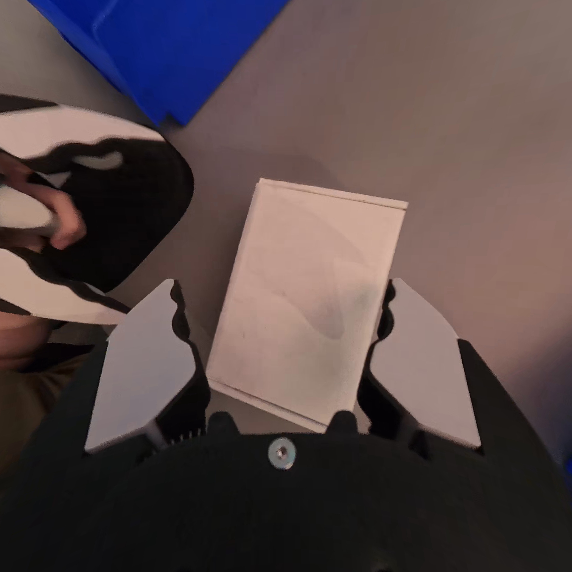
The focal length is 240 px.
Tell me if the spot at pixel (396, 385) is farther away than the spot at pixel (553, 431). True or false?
False
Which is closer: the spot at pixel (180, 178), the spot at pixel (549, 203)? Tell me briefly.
The closer one is the spot at pixel (549, 203).
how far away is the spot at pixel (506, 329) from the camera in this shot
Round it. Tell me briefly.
About 18 centimetres from the camera.
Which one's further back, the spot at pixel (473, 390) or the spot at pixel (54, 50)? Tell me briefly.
The spot at pixel (54, 50) lies farther out.
